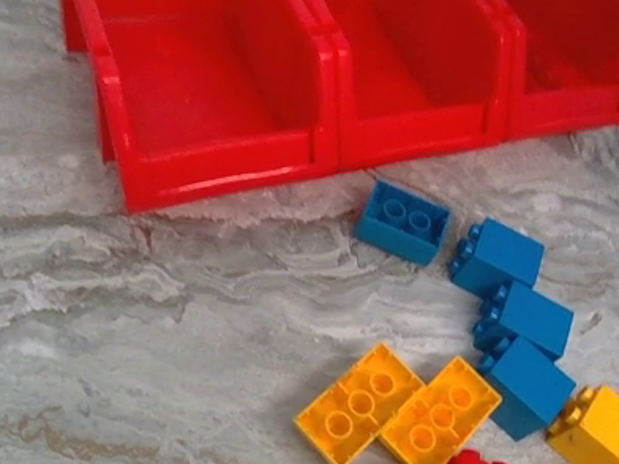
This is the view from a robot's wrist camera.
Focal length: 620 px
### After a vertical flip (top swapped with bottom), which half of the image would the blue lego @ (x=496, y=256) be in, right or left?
right

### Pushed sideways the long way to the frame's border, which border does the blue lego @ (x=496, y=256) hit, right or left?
left

